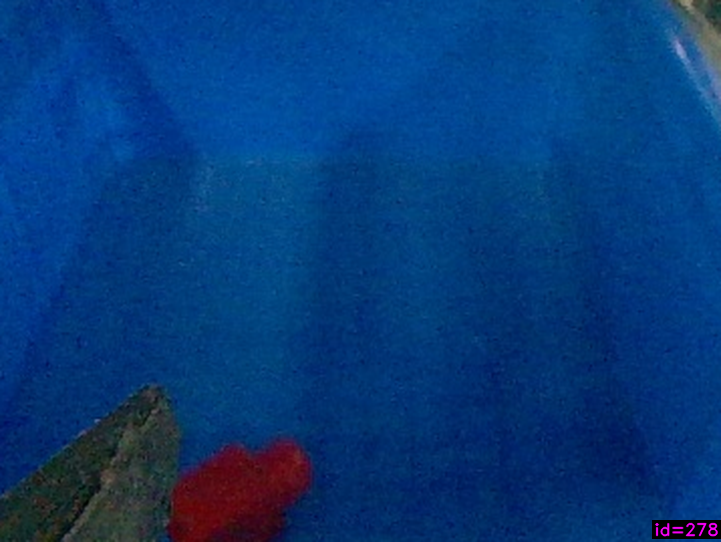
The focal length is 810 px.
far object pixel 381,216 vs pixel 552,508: Pixel 381,216
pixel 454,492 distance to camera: 37.2 centimeters
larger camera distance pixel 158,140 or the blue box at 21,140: Pixel 158,140
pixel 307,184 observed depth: 53.9 centimeters
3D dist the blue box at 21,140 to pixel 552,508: 30.8 centimeters
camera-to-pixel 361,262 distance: 48.8 centimeters
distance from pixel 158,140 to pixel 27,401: 20.3 centimeters
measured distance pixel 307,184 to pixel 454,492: 24.3 centimeters
